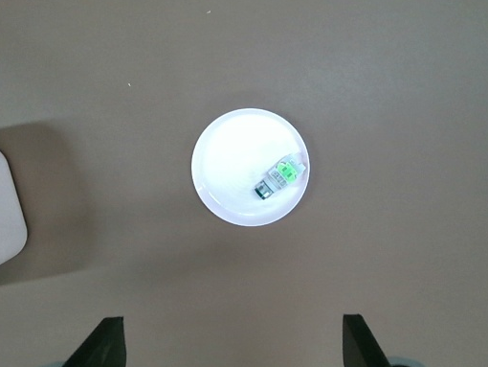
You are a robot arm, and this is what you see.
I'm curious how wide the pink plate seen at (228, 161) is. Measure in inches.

Just about 7 in.

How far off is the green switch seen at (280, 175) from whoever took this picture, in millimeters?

569 mm, roughly.

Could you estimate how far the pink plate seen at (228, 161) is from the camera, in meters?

The depth is 0.59 m.

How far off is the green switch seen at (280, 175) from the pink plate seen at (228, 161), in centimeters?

Roughly 9 cm in a straight line.

